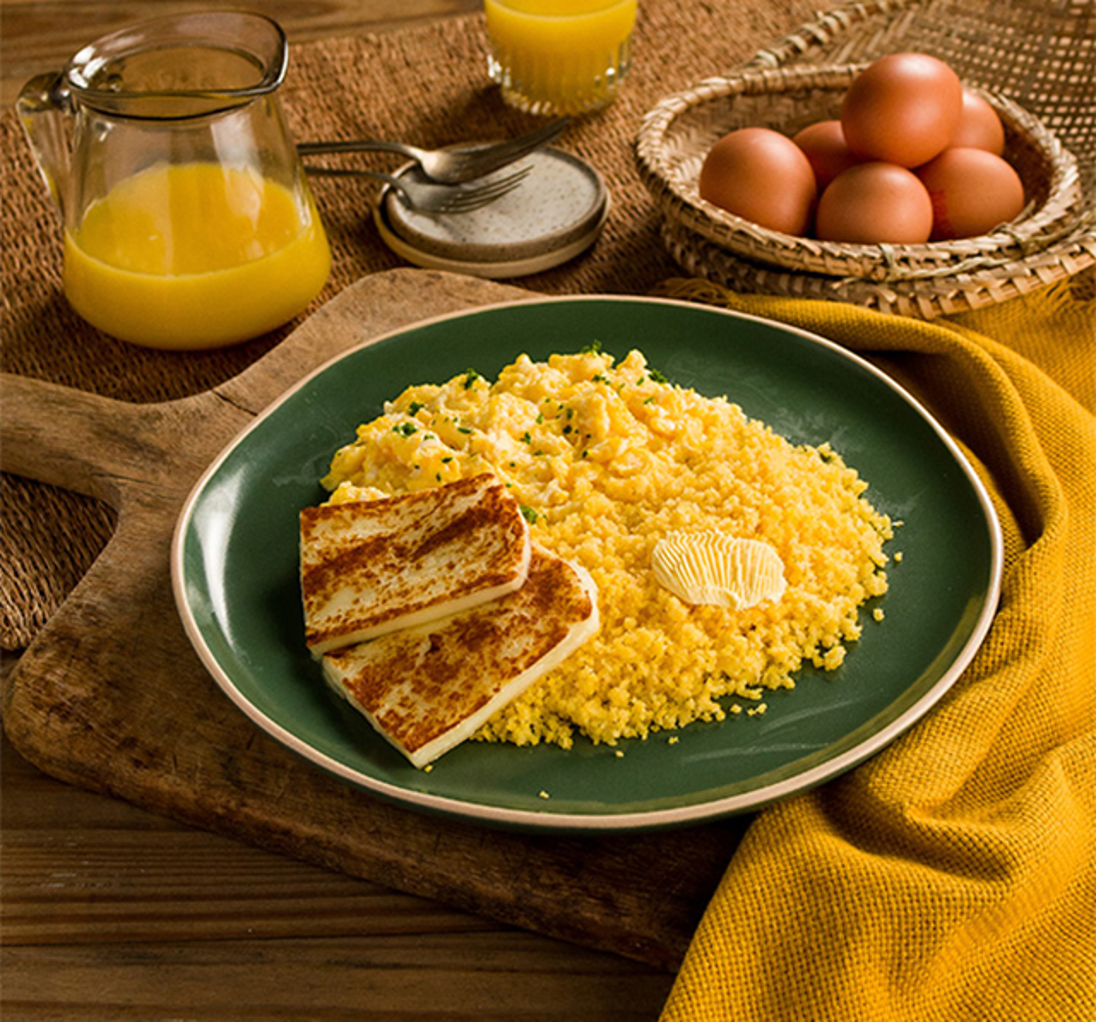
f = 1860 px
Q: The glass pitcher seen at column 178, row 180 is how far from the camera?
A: 71.5 cm or so.
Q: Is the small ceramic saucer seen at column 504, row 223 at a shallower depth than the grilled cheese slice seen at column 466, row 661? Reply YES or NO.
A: NO
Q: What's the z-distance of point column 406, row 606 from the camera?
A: 58.0 cm or so.
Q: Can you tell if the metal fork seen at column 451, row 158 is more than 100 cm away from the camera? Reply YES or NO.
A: NO
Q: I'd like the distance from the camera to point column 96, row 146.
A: Roughly 72.0 cm from the viewpoint.
